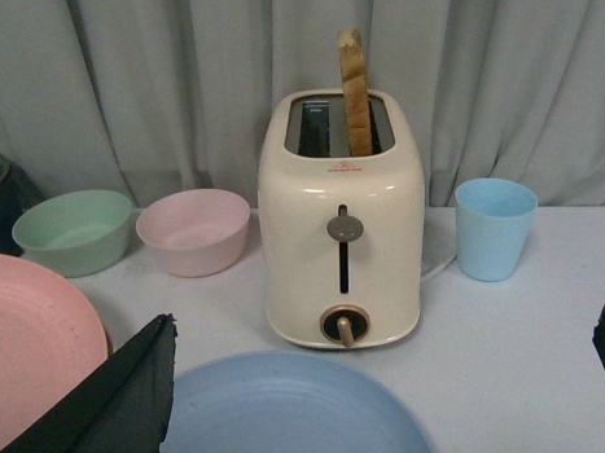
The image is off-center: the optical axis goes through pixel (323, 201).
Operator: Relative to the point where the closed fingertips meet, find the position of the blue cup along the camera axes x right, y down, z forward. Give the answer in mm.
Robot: [147, 30, 386]
